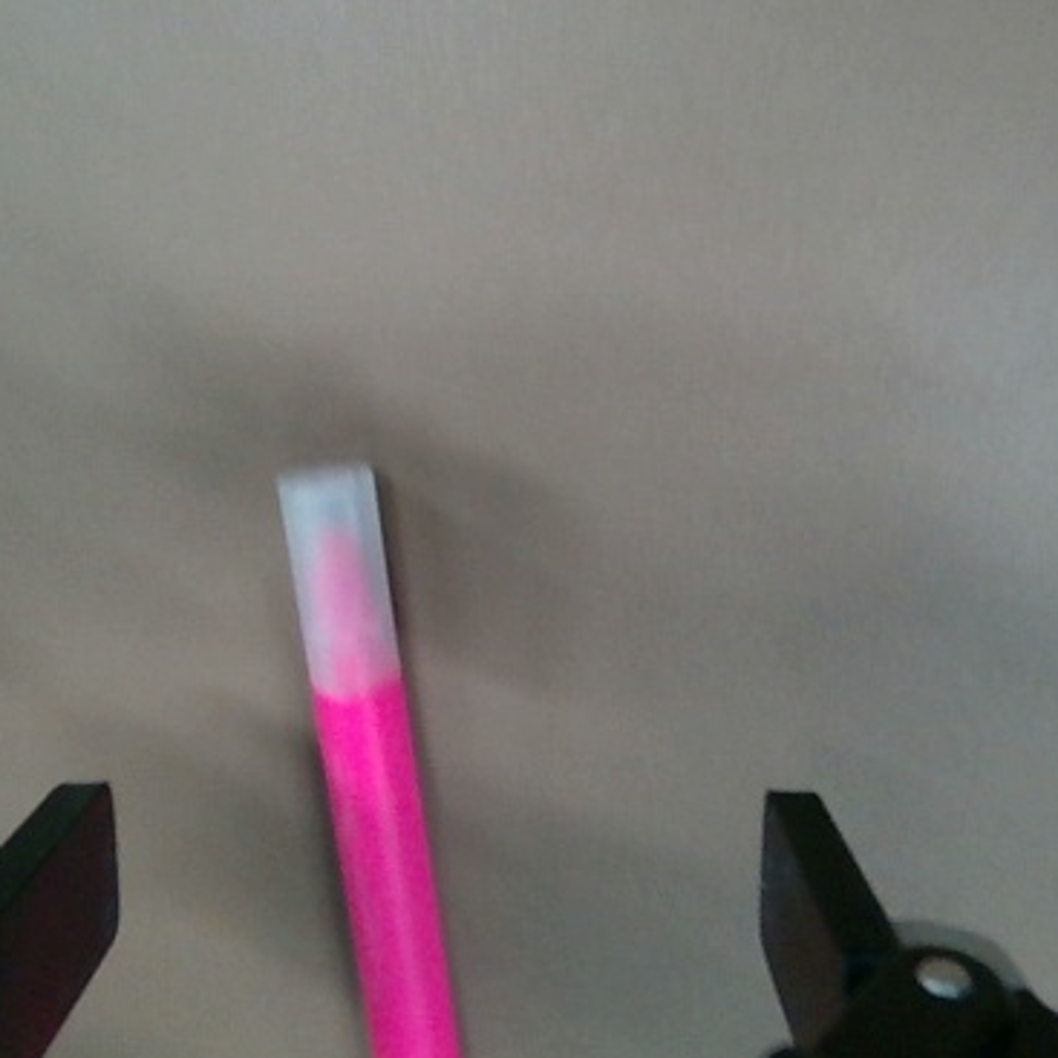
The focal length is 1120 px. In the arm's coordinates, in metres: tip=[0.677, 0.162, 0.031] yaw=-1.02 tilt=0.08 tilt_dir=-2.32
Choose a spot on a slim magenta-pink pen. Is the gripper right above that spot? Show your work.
Slim magenta-pink pen: pixel (370, 814)
Spot straight below the gripper: (458, 727)
Gap right in the image ≈ -0.014 m
Gap up in the image ≈ -0.011 m
Image right, in the arm's axes = (cos(yaw), sin(yaw)) = (cos(-1.02), sin(-1.02)) = (0.523, -0.852)
Image up, in the arm's axes = (-sin(yaw), cos(yaw)) = (0.852, 0.523)
Move = gap right × image right + gap up × image up = -0.014 × (0.523, -0.852) + (-0.011) × (0.852, 0.523) = (-0.017, 0.006) m
Goal = tip + move = (0.677, 0.162) + (-0.017, 0.006) = (0.660, 0.168) m
Length of the move = √((-0.017)² + 0.006²) = 0.018 m
Lined up (within 0.02 m)? 0.018 < 0.02, so yes
